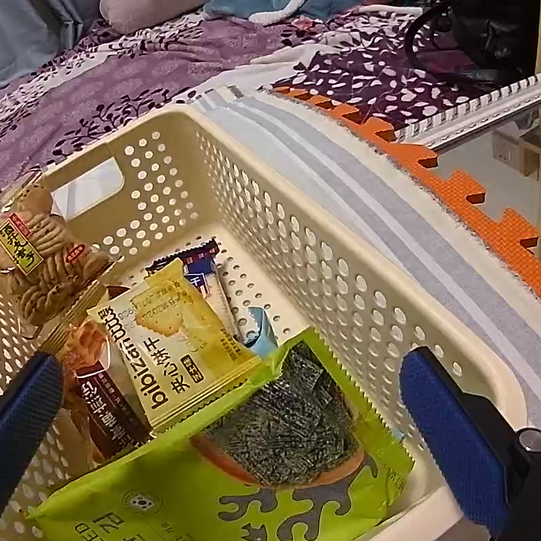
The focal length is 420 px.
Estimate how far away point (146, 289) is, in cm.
20.7
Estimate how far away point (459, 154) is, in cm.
34.7
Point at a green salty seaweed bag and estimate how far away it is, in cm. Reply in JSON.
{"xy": [234, 508], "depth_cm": 13.0}
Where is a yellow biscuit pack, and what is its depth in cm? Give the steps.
Pixel: (165, 337)
Endpoints: (127, 369), (217, 317)
Apparent size = √((217 − 127)² + (369 − 317)²) = 104 px
Actual size ≈ 4.7 cm
Depth = focal length × actual size / apparent size = 420 × 4.7 / 104 = 19.0 cm
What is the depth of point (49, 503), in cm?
12.6
